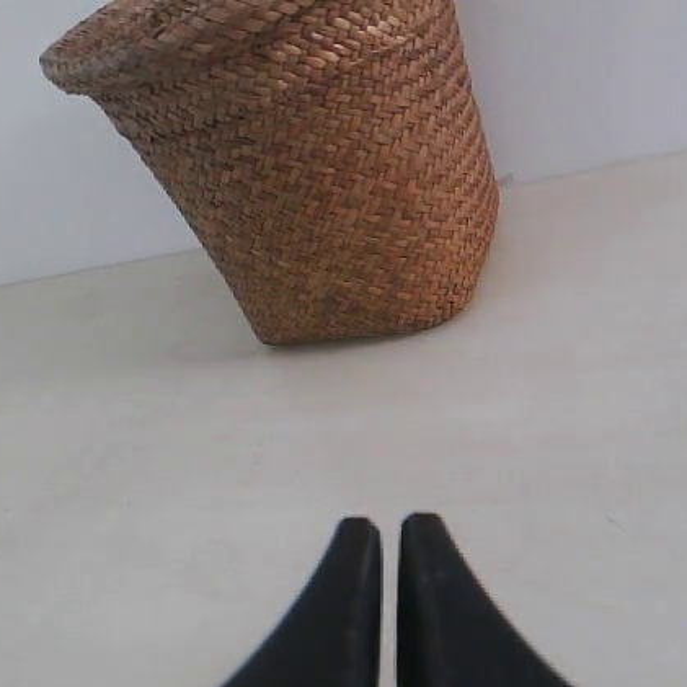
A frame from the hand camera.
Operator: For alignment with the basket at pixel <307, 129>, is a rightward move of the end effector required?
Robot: No
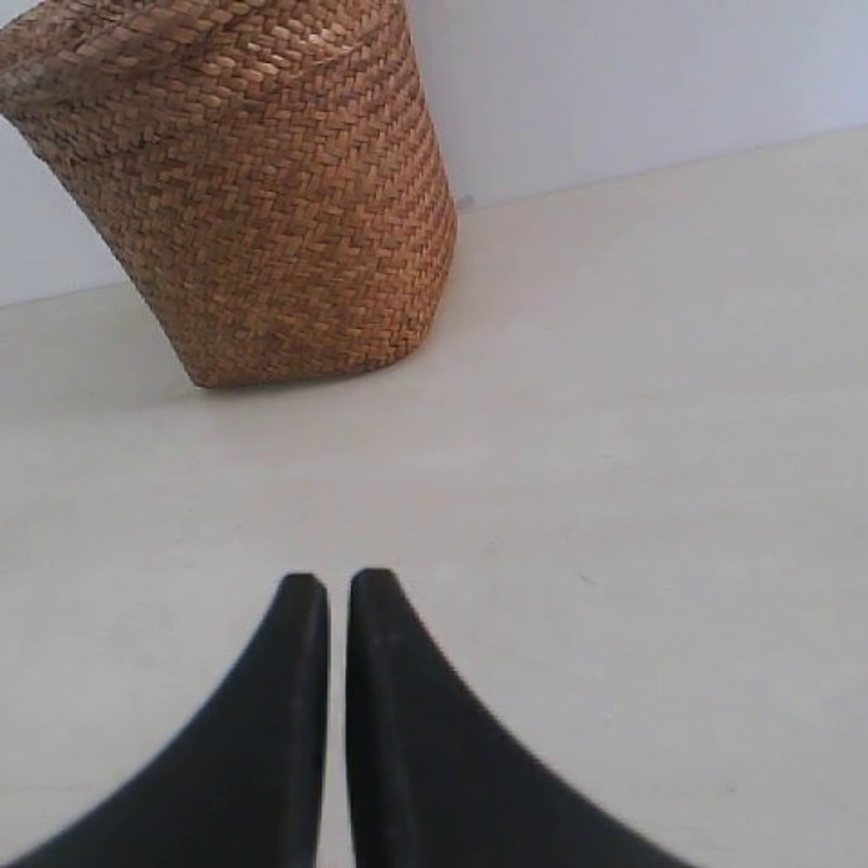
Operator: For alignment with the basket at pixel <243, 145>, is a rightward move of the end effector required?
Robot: No
